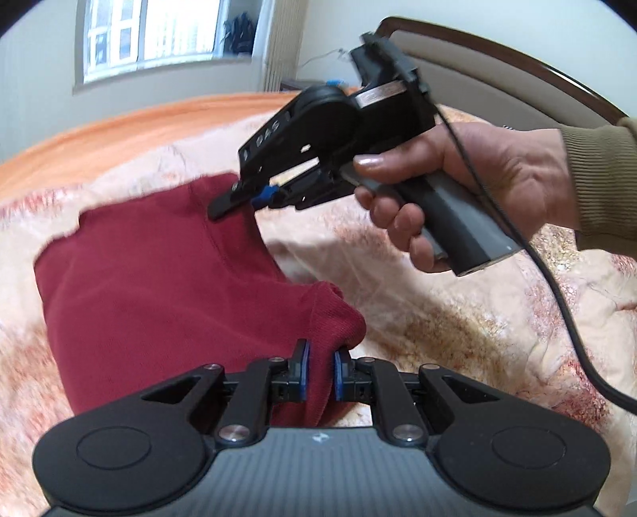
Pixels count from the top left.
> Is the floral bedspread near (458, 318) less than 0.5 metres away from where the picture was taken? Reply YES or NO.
YES
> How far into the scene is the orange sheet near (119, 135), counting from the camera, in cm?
I'd estimate 71.2 centimetres.
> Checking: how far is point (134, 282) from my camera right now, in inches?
Looks like 7.2 inches.
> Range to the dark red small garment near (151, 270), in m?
I'd say 0.198 metres.
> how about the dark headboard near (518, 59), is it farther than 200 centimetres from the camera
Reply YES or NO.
NO
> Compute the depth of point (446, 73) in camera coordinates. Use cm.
Looks like 112.0 centimetres.
